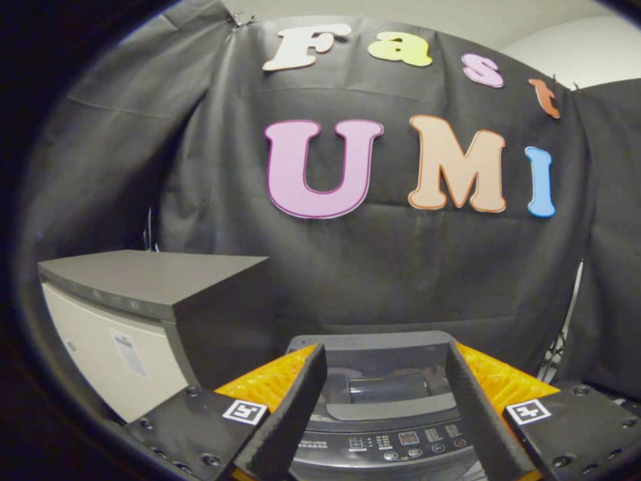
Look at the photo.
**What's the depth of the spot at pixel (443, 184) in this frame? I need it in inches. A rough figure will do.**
24

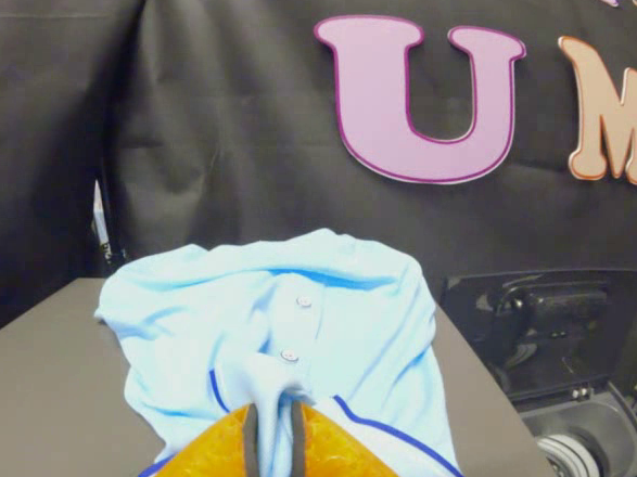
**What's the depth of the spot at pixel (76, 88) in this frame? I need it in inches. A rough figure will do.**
12

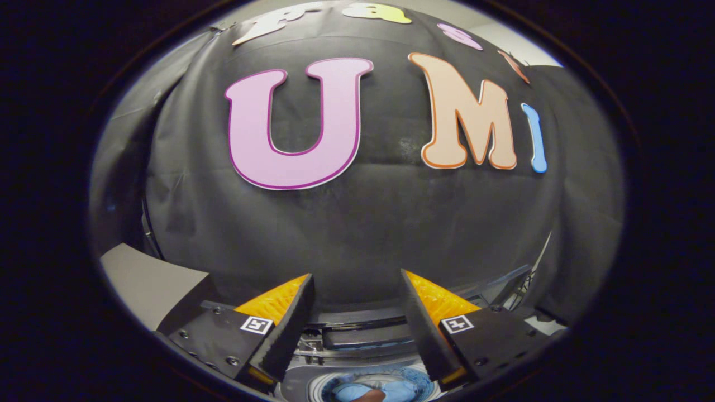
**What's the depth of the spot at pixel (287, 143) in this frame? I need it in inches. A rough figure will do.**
11

